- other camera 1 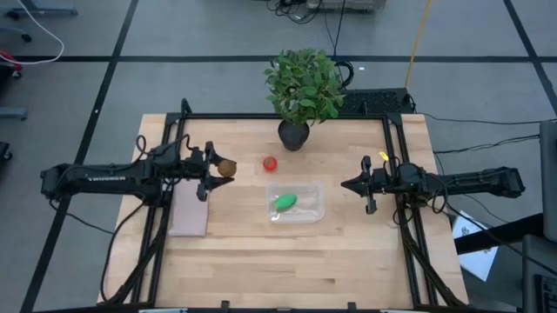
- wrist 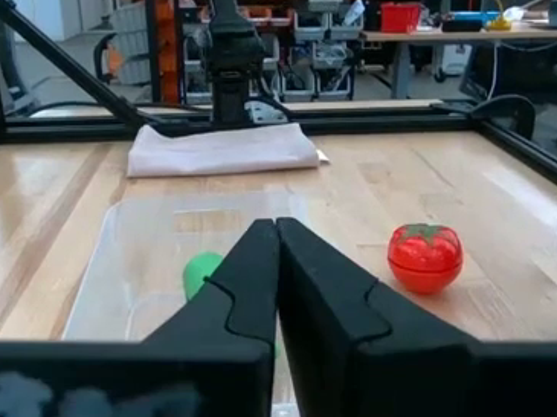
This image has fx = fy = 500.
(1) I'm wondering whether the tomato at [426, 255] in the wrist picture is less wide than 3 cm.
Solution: Nope.
